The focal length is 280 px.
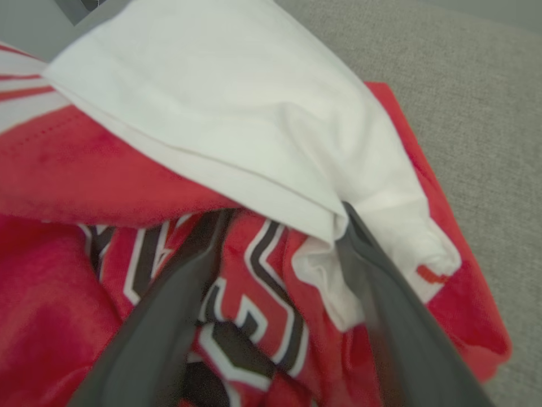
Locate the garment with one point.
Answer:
[183,113]

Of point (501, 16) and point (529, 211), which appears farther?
point (501, 16)

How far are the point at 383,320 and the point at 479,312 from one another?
4.2cm

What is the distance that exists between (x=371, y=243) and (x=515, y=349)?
0.07 meters

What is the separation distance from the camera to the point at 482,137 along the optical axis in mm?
123

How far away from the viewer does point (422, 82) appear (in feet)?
0.45

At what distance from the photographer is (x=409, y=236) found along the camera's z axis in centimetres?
8.6

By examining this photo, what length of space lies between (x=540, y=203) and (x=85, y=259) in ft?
0.58

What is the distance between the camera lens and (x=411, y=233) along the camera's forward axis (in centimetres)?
8.7

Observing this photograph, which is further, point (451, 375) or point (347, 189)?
point (347, 189)

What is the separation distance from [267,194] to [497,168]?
0.11 metres

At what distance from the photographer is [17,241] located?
0.289ft

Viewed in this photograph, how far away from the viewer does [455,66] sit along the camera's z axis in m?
0.14

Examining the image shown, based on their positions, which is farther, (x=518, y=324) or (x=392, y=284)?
(x=518, y=324)

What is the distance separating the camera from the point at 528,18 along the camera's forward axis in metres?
0.17

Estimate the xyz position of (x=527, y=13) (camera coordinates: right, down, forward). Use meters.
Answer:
(0.171, -0.126, 0.168)

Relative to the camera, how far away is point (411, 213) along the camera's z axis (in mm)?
91

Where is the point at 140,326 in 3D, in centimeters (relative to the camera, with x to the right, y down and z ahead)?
(-2.9, 2.7, 6.2)
